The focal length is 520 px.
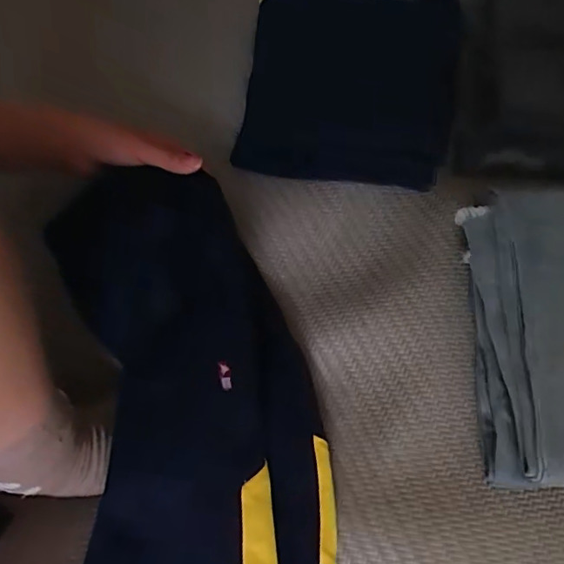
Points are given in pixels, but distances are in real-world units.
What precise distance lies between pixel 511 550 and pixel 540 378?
0.137 metres

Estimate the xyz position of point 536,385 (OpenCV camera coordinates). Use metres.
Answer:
(0.201, 0.082, 0.376)

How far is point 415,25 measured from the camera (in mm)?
560

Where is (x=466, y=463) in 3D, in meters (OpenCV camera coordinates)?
(0.154, 0.152, 0.403)

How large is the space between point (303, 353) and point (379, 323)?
73mm

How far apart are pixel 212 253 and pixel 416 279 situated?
182 millimetres

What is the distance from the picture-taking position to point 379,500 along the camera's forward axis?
1.304 ft

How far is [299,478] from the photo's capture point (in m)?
0.405

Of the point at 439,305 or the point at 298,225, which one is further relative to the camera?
the point at 298,225

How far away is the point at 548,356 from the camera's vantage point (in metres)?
0.391

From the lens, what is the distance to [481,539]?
0.371 meters

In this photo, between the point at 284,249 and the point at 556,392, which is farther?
the point at 284,249

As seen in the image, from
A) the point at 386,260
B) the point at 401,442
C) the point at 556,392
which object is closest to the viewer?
the point at 556,392

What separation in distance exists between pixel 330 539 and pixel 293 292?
0.708ft

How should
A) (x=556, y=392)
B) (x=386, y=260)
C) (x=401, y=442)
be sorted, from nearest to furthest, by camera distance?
1. (x=556, y=392)
2. (x=401, y=442)
3. (x=386, y=260)

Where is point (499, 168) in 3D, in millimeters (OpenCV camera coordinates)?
(223, -116, 508)

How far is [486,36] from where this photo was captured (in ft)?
1.759

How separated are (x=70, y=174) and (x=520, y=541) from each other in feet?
1.590

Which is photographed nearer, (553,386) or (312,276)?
(553,386)

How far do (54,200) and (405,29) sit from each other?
0.389 meters

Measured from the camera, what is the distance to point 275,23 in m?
0.601

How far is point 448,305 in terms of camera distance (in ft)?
1.489

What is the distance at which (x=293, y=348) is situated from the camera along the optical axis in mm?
463
